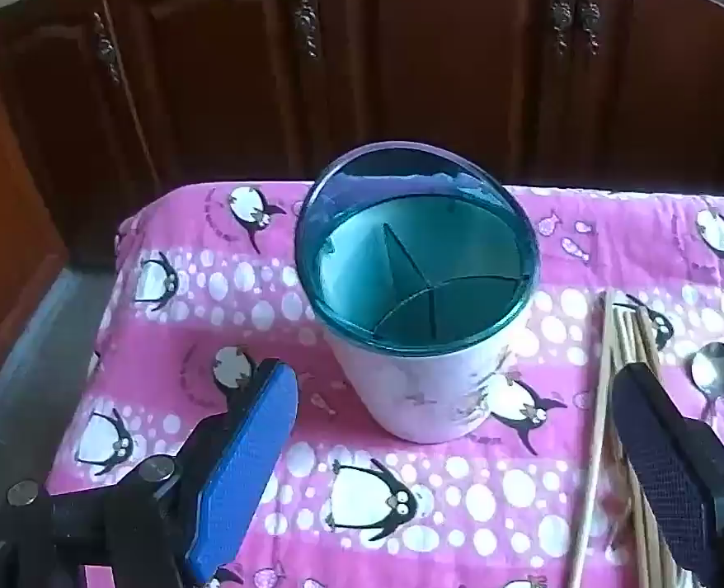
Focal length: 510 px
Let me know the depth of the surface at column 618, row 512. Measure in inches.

approx. 9.5 inches

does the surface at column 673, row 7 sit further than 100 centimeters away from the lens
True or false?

false

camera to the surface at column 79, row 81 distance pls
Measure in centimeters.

approx. 82.8 centimeters

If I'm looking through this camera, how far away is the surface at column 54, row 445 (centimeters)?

approx. 88.5 centimeters

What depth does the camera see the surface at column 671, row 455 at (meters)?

approx. 0.078 meters

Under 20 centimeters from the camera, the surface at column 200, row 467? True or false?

true

